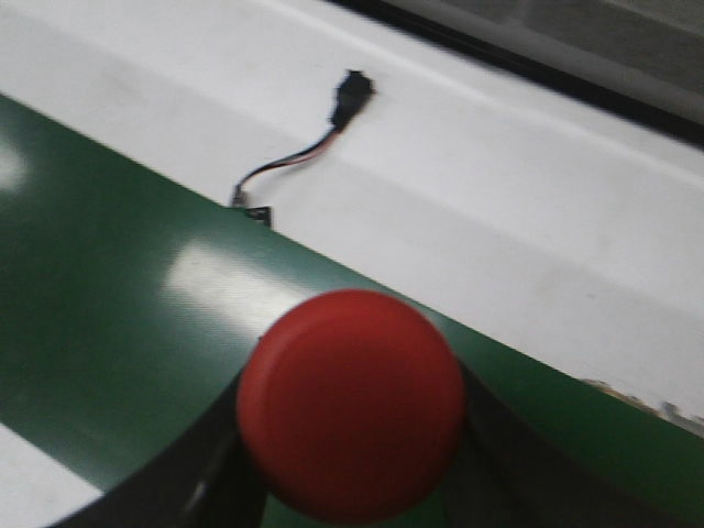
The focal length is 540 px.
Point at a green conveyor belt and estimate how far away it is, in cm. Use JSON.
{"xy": [122, 319], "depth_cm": 27.9}
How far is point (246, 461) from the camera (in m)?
0.085
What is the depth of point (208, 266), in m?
0.280
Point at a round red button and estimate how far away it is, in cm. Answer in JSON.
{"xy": [350, 402], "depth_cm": 8.4}
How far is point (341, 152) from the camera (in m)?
0.363
